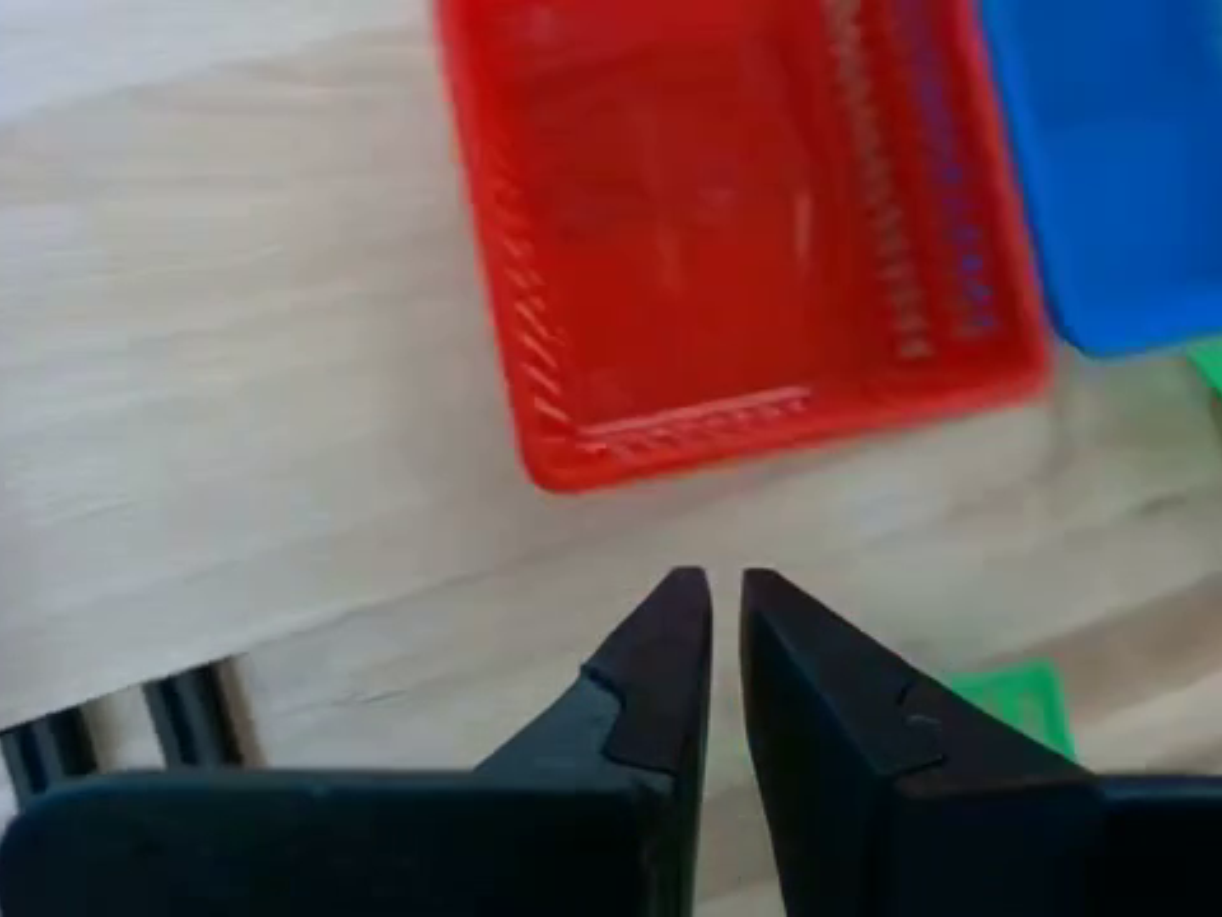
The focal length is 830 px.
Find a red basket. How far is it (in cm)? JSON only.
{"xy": [754, 250], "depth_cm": 22.8}
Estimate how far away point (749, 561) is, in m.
0.37
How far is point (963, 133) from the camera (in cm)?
18.7
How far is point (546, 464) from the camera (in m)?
0.16
